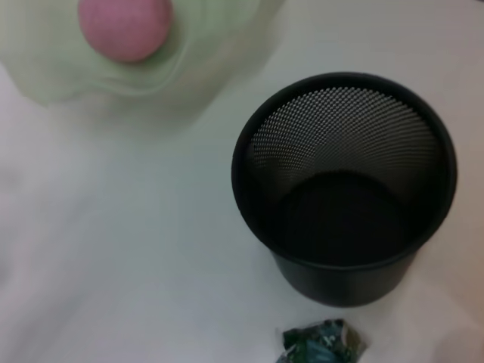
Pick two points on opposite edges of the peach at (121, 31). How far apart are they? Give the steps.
Real span: about 5.5 cm
Edges: (82, 31), (168, 31)
Apparent span = 168 - 82 = 86 px
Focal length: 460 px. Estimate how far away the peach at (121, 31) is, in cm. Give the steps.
Depth = focal length * real span / apparent span = 460 * 5.5 / 86 = 29.4 cm
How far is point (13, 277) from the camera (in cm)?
29.4
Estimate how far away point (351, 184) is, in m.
0.27
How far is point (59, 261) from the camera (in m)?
0.29
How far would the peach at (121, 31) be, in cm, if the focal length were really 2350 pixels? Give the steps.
Depth = focal length * real span / apparent span = 2350 * 5.5 / 86 = 150.3 cm
